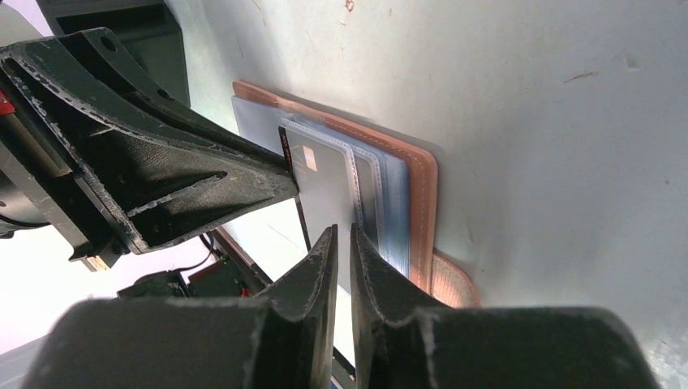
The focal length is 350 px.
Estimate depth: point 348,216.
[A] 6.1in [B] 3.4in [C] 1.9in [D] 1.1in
[A]

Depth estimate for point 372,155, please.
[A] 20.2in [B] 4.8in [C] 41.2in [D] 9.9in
[B]

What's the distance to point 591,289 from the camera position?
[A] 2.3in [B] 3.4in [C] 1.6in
[B]

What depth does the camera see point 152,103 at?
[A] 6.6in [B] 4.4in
[A]

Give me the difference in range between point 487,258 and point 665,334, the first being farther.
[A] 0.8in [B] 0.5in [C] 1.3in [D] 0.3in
[C]

